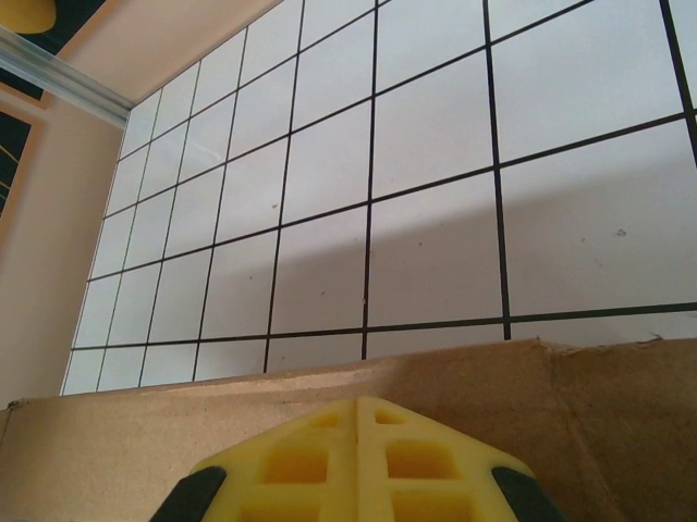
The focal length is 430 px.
camera to the spot at column 302, row 152 distance pls
Round it.

16 inches

is the spot at column 183, row 333 behind the spot at column 599, row 458 depth-wise

yes

What is the distance between the spot at column 302, row 152 and the spot at column 587, row 124, measured point to point? Round it.

9 inches

How far back from the lens is the spot at column 680, row 461? Round it.

3 inches

